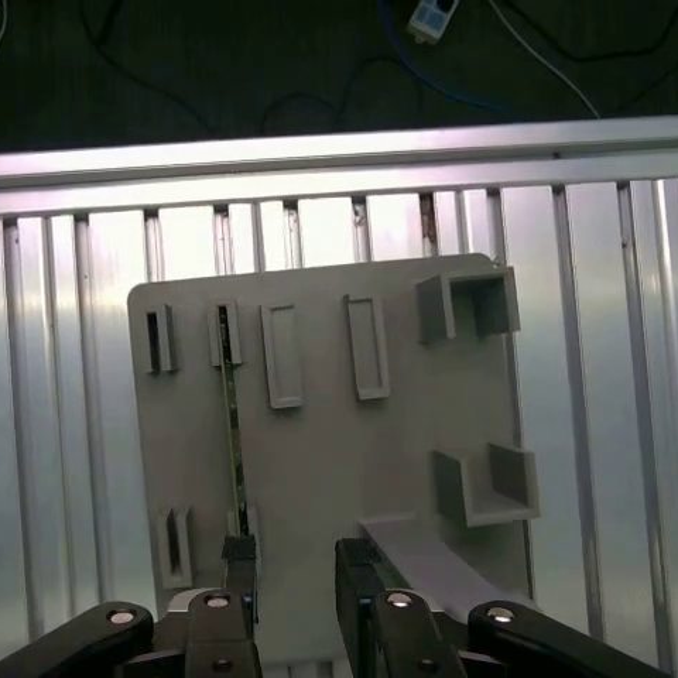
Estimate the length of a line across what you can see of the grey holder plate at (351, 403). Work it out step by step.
Actual size ≈ 20.5 cm
Opposite edges: (146, 481), (512, 443)
Size in the image = √((512 − 146)² + (481 − 443)²) = 368 px
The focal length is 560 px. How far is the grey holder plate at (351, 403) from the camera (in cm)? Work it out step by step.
Distance = focal length × actual size ÷ size in the image = 560 × 20.5 ÷ 368 = 31.2 cm
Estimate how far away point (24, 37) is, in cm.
115.1
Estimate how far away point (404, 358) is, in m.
0.312
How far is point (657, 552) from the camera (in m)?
0.323
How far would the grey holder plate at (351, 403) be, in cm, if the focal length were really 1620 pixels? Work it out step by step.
Distance = focal length × actual size ÷ size in the image = 1620 × 20.5 ÷ 368 = 90.2 cm
